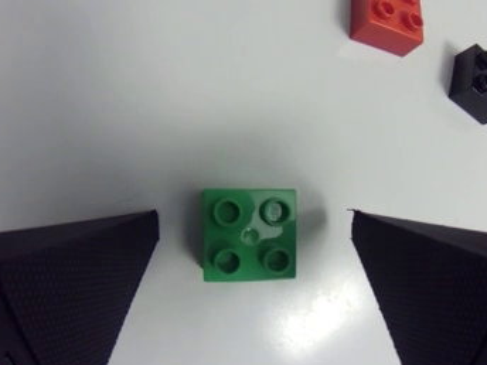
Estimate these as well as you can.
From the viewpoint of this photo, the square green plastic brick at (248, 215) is 0.102 m away.
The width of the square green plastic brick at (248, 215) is 0.030 m.
